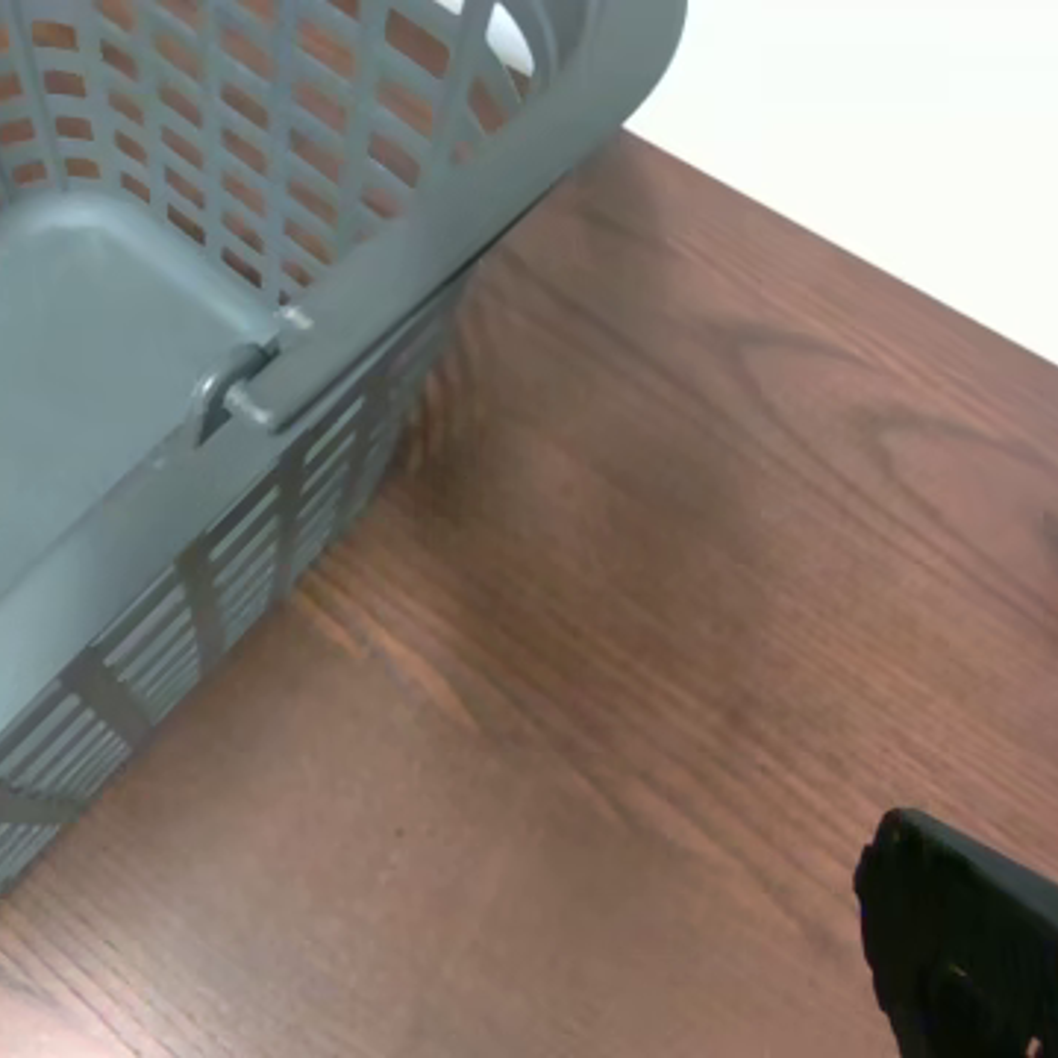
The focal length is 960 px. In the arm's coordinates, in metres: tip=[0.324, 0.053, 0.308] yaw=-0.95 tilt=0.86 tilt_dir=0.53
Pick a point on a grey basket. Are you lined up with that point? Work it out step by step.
Grey basket: at (16, 254)
Spot straight below the gripper: (298, 918)
Error right in the picture ≈ -0.152 m
Error up in the picture ≈ 0.296 m
Picture right, in the arm's axes = (cos(yaw), sin(yaw)) = (cos(-0.95), sin(-0.95)) = (0.582, -0.813)
Picture up, in the arm's axes = (-sin(yaw), cos(yaw)) = (0.813, 0.582)
Move = error right × picture right + error up × picture up = -0.152 × (0.582, -0.813) + 0.296 × (0.813, 0.582) = (0.152, 0.296) m
Target = tip + move = (0.324, 0.053) + (0.152, 0.296) = (0.476, 0.349) m
Length of the move = √(0.152² + 0.296²) = 0.333 m
Lined up (within 0.02 m)? 0.333 ≥ 0.02, so no
